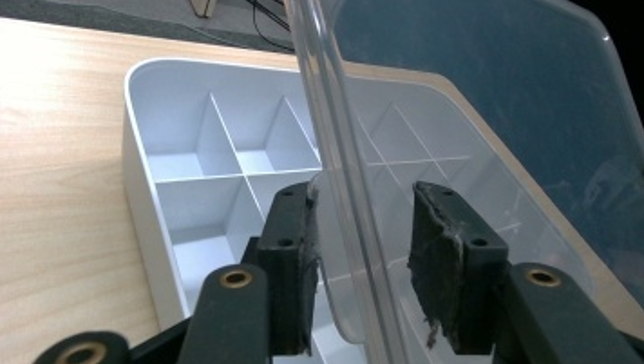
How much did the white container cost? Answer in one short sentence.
I can't tell its price from the photo.
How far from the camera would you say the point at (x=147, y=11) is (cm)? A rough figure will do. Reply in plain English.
Seen from the camera, the point at (x=147, y=11) lies at a depth of 148 cm.
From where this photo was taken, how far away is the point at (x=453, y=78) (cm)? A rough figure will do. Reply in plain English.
Seen from the camera, the point at (x=453, y=78) lies at a depth of 19 cm.
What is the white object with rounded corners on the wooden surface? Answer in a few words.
A storage box with compartments
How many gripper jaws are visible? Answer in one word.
Two
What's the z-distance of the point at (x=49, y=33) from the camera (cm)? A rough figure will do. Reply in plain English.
By my estimate, the point at (x=49, y=33) is 32 cm from the camera.
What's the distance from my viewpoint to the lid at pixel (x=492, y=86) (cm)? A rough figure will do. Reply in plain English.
The picture puts the lid at pixel (x=492, y=86) at a depth of 20 cm.
